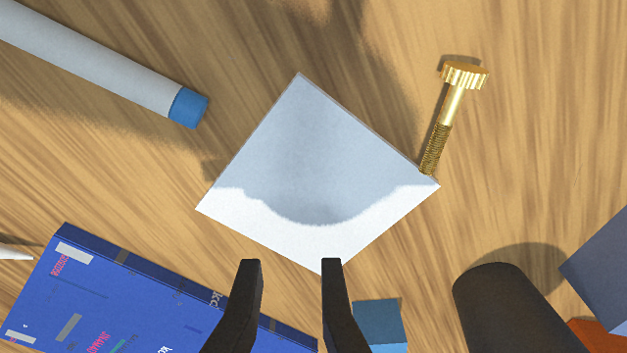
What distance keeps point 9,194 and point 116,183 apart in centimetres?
6.5

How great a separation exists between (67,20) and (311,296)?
21.5 cm

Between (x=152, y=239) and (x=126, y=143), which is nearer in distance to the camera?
(x=126, y=143)

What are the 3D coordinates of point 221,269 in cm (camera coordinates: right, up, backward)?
(-6.4, -6.4, -22.8)

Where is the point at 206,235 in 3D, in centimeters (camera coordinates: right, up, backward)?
(-6.9, -3.8, -21.0)

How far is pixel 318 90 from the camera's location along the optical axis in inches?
5.96

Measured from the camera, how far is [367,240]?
206mm

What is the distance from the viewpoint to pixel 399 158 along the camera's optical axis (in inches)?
6.76

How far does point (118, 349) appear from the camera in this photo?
0.264 m

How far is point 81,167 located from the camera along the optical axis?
18.0 cm

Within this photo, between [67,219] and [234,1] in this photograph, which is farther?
[67,219]

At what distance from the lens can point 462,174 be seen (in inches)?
7.25

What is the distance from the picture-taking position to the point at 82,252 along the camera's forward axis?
0.201 metres

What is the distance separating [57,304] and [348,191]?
22.0 centimetres

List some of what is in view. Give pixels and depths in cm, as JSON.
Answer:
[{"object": "marker", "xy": [98, 64], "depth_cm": 13.4}, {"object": "cube", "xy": [381, 325], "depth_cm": 23.1}, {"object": "book", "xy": [122, 305], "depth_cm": 23.1}, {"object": "tile", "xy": [314, 180], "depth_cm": 17.9}, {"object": "bolt", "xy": [456, 94], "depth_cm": 14.5}]

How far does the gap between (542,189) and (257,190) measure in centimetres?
16.5

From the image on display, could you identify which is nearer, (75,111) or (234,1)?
(234,1)

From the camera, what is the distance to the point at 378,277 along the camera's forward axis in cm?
23.4
